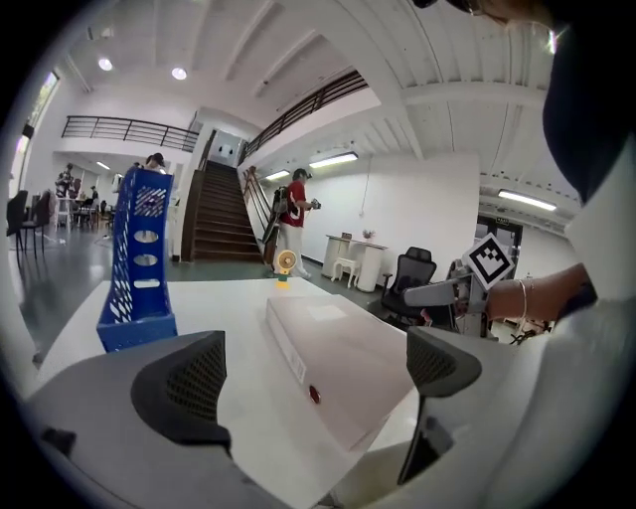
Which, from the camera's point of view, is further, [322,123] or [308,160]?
[308,160]

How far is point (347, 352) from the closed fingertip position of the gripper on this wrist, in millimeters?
162

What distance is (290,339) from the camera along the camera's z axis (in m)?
0.23

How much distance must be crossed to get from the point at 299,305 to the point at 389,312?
7.239 ft

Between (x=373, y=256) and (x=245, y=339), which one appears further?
(x=373, y=256)

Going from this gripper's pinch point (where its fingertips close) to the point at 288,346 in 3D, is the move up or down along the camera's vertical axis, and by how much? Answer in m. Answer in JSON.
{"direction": "down", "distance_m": 0.103}

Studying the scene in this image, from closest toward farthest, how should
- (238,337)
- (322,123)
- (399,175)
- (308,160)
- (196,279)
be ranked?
(238,337), (196,279), (322,123), (399,175), (308,160)

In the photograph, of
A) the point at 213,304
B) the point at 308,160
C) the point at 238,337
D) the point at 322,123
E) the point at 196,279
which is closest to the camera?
the point at 238,337

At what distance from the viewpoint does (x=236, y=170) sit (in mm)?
4880

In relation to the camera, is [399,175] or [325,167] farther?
[325,167]

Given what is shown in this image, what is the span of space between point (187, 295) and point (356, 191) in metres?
3.18

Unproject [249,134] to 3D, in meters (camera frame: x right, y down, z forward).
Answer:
(-3.189, -5.621, 5.437)

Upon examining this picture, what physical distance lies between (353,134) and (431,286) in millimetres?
3013

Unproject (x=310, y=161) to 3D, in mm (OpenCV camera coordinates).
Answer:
(-219, -2446, 3489)

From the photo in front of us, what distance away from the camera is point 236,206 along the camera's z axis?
344.8 cm

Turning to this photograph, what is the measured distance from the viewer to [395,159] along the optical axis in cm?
234.5

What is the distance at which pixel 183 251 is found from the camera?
5.534 feet

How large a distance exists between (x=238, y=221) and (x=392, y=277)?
3.37 meters

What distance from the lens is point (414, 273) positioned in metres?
1.77

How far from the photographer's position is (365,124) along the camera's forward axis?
1872 millimetres

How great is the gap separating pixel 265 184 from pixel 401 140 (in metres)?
4.96

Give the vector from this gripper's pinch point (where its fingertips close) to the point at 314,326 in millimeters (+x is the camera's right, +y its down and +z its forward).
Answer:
(-17, 87, 172)

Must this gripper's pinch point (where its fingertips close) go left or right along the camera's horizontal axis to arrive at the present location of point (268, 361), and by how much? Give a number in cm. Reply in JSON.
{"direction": "left", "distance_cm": 10.0}

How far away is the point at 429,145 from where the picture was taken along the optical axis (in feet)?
5.95

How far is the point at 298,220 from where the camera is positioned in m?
2.10

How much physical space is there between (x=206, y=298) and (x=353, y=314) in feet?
1.37

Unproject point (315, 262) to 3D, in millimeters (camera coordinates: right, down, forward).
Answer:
(-86, 167, 3647)
